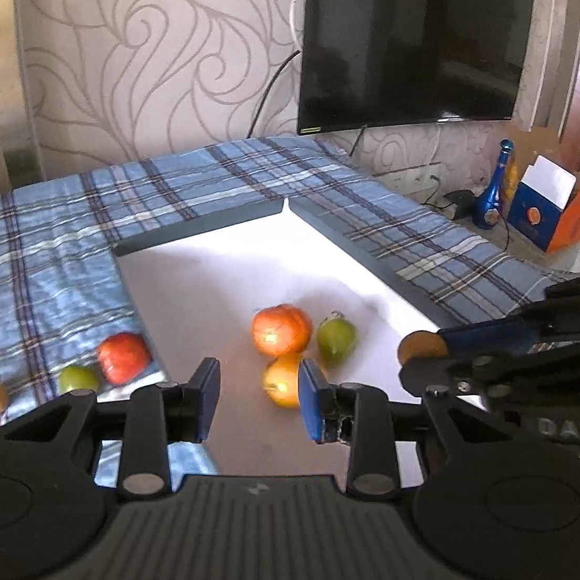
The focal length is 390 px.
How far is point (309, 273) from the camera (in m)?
0.336
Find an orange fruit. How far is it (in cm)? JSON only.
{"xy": [282, 329], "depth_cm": 24.2}
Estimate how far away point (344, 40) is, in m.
0.609
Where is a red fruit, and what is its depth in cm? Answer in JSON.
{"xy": [122, 355], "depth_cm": 23.7}
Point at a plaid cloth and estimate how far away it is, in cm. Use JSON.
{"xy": [6, 286], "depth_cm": 31.7}
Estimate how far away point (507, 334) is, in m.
0.156
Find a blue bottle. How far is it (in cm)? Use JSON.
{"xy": [488, 204], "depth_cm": 112.0}
